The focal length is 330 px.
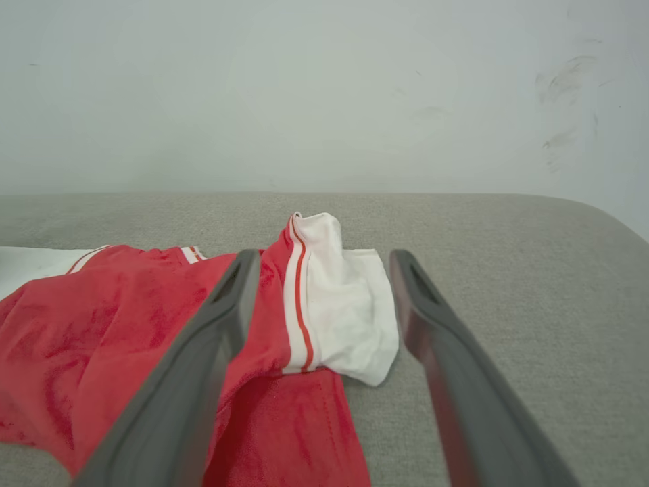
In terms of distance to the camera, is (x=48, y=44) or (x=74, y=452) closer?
(x=74, y=452)

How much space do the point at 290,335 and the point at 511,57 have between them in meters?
0.504

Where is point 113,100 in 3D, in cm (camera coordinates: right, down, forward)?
(-35.1, -23.8, 53.3)

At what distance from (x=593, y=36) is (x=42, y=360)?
2.275 ft

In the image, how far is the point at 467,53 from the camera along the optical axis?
0.464 m

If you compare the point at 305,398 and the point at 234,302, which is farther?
the point at 305,398

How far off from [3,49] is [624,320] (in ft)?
2.874

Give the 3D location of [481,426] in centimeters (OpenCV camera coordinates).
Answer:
(2.8, 3.3, 5.9)

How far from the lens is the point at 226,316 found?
8.1cm

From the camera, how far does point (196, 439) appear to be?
6.2 centimetres

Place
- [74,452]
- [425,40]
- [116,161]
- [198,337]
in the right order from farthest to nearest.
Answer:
[116,161] → [425,40] → [74,452] → [198,337]

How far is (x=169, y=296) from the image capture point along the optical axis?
22.5cm

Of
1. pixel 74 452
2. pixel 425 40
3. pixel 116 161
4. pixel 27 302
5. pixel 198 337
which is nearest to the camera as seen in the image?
pixel 198 337

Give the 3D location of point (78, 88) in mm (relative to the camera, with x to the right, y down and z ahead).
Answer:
(-410, -257, 527)

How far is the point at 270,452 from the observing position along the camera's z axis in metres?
0.158

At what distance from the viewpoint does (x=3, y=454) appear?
16.9cm

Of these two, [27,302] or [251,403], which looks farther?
[27,302]

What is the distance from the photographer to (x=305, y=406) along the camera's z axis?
170 mm

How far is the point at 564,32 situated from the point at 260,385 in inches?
22.92

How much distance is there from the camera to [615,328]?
0.234 meters

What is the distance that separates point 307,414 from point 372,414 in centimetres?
4.1

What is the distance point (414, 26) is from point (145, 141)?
1.543 feet

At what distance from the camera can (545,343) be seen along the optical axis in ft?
0.736
